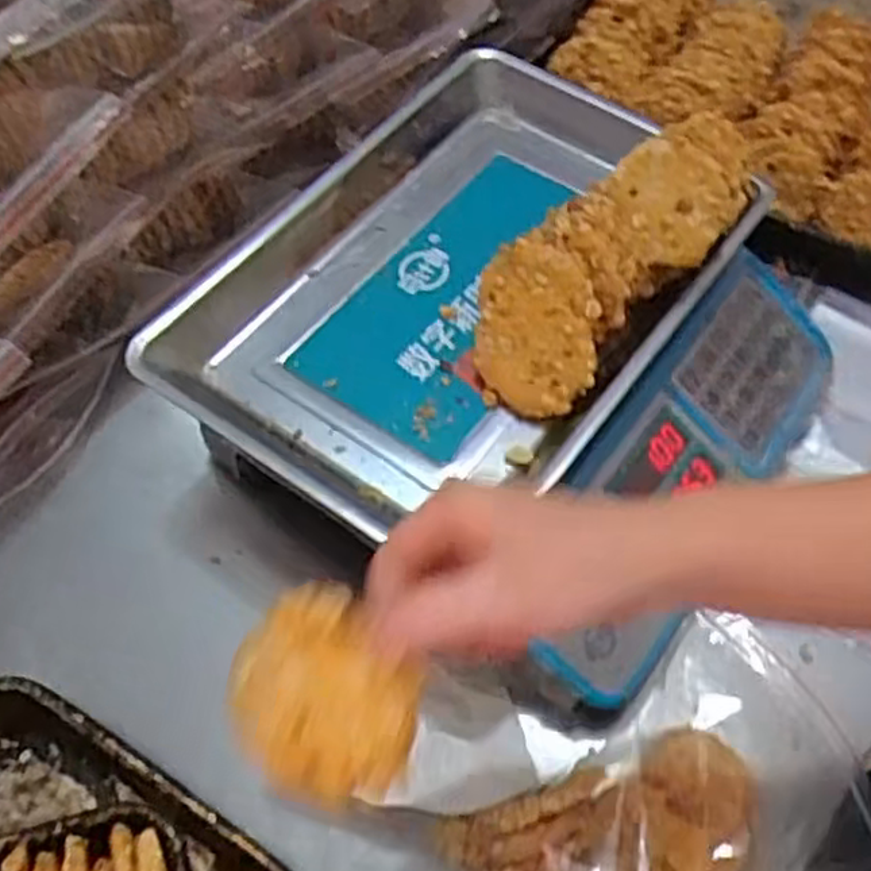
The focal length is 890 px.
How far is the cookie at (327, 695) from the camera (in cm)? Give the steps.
Endpoints: (326, 584), (327, 807)
Real span ≈ 8.8 cm
Span in pixels = √((327 − 326)² + (807 − 584)²) = 223 px
Distance = focal length × real span / span in pixels = 890 × 8.8 / 223 = 35.1 cm
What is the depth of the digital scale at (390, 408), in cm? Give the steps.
Endpoints: (190, 288), (665, 656)
Real span ≈ 41.7 cm
Span in pixels = √((665 − 190)² + (656 − 288)²) = 601 px
Distance = focal length × real span / span in pixels = 890 × 41.7 / 601 = 61.8 cm
